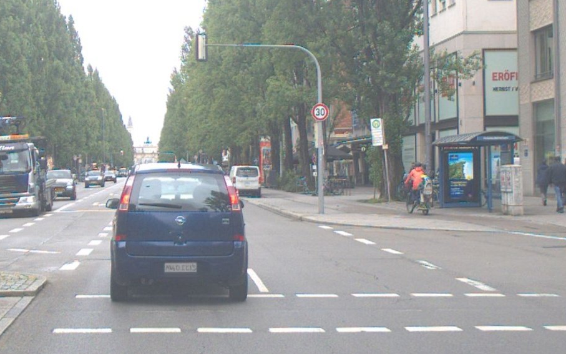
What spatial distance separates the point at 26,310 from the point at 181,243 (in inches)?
75.0

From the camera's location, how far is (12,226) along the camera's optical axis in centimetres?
3143

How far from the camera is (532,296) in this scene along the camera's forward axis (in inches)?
521

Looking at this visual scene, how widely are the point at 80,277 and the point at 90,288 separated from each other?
1.45 meters

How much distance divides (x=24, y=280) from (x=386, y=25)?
104 ft

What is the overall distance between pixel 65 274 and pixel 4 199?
833 inches

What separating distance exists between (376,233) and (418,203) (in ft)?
28.7

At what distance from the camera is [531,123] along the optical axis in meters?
48.1

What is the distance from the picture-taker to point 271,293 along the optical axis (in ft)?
43.3

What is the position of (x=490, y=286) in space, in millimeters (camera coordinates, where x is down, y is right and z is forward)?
(1429, 2837, 14294)

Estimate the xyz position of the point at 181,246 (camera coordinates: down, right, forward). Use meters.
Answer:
(0.76, -1.15, 11.40)

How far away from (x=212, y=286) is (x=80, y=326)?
2287 millimetres

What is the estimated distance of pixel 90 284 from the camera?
1400 cm

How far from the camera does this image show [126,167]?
1168cm

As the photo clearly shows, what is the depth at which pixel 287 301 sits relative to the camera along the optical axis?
41.0 feet

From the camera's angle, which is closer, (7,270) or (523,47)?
(7,270)

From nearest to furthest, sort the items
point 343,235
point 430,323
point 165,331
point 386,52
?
1. point 165,331
2. point 430,323
3. point 343,235
4. point 386,52

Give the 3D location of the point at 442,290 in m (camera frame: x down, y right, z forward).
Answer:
(1.45, 2.11, 13.84)

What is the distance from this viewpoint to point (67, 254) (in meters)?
19.4

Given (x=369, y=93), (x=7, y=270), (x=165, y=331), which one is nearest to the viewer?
(x=165, y=331)

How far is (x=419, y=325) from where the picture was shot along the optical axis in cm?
1069

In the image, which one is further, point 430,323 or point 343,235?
point 343,235
